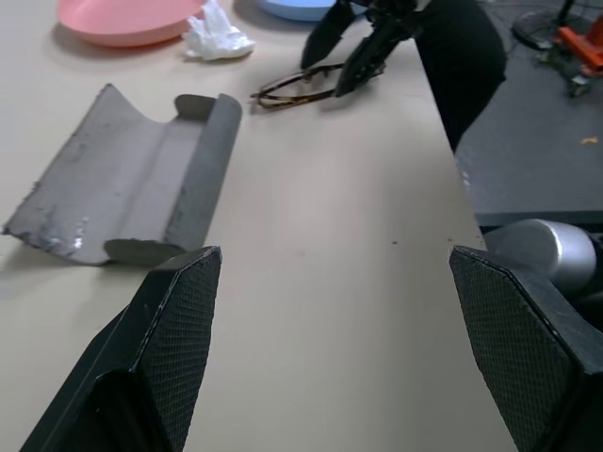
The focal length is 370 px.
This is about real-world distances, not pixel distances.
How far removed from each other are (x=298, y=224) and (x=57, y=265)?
16.1cm

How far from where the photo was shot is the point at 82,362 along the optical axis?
0.06 m

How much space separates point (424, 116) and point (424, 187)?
8.6cm

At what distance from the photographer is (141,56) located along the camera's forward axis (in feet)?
1.34

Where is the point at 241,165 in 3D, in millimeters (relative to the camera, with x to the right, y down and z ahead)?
(-47, -48, 294)

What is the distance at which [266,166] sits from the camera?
0.956 feet

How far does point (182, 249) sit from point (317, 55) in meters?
0.24

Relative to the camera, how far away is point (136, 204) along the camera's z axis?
259 millimetres

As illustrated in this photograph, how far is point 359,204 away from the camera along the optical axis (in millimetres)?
263

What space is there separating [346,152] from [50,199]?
21.0 centimetres

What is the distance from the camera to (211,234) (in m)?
0.25

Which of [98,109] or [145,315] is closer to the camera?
[145,315]

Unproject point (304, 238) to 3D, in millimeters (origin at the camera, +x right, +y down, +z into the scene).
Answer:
(2, 8, 247)

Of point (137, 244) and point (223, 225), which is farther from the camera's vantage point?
point (223, 225)

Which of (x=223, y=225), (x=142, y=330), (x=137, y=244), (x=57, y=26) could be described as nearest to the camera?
(x=142, y=330)

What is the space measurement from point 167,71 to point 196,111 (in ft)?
0.36

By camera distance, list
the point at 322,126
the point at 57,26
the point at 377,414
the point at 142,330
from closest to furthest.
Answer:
1. the point at 142,330
2. the point at 377,414
3. the point at 322,126
4. the point at 57,26

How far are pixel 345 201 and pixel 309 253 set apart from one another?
0.168 feet

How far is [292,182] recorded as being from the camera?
0.28 metres

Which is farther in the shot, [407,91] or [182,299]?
[407,91]

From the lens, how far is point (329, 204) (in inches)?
10.40

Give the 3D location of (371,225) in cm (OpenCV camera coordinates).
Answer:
(4.7, 0.0, 25.1)

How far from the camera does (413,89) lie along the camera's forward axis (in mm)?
344
